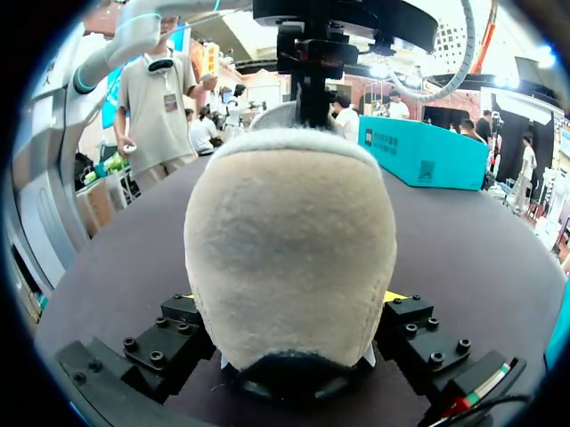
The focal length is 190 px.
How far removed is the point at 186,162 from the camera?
32.60 inches

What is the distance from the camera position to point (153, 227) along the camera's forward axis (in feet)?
0.750

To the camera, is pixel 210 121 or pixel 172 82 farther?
pixel 210 121

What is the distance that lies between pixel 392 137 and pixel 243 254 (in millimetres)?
468

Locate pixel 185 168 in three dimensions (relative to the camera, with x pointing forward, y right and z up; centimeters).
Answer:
(53.9, -38.1, 17.1)

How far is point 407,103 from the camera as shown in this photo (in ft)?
13.468

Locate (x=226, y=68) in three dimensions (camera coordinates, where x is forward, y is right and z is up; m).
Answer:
(3.827, -2.055, 4.327)

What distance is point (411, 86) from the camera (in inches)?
150.01

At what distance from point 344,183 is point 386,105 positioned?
5.196 meters

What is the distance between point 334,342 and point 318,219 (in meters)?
0.040

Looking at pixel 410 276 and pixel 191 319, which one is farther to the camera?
pixel 410 276

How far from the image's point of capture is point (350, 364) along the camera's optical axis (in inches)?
2.11

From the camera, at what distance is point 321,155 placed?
4.8 cm

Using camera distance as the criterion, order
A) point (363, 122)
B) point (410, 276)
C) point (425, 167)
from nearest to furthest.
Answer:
1. point (410, 276)
2. point (425, 167)
3. point (363, 122)

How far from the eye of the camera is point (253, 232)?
0.047 meters

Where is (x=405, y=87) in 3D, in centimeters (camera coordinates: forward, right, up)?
(392.4, 325.1, 396.5)

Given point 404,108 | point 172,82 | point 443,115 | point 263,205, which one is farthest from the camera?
point 443,115

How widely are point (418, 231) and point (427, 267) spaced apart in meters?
0.067

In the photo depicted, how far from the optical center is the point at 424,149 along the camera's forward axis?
0.988 ft

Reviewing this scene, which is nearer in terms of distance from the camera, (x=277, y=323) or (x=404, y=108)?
(x=277, y=323)

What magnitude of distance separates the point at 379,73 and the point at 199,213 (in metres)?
6.572

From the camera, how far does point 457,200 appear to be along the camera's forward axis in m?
0.292

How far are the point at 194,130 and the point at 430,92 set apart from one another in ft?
20.053
